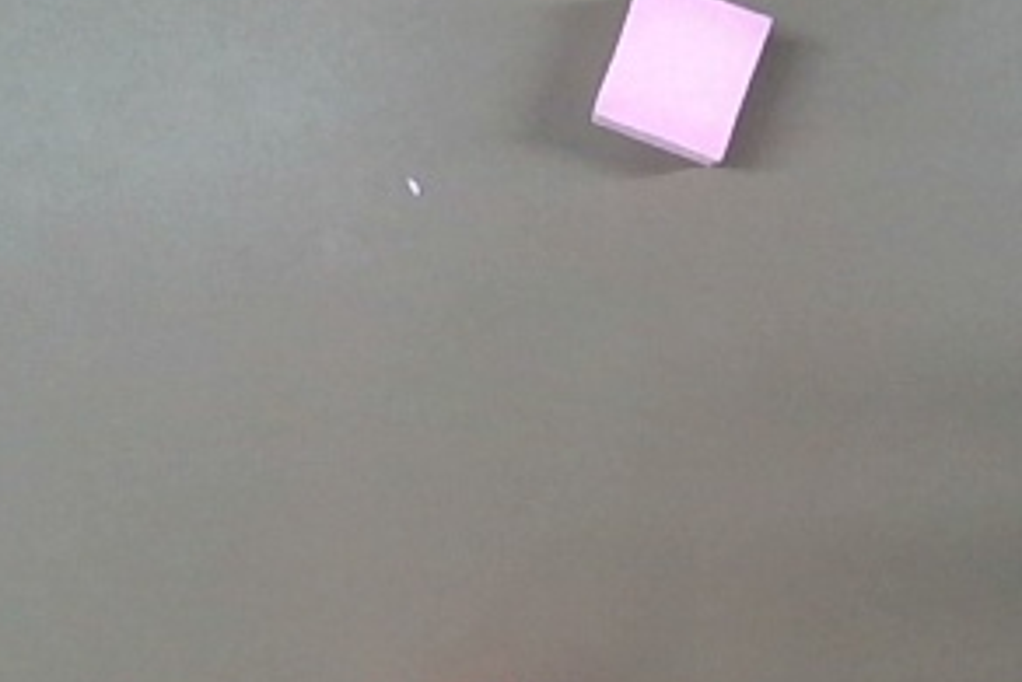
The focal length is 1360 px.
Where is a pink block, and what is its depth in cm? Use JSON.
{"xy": [684, 61], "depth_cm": 57.6}
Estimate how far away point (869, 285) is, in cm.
64.6
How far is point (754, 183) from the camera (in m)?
0.64
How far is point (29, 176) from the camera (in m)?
0.65
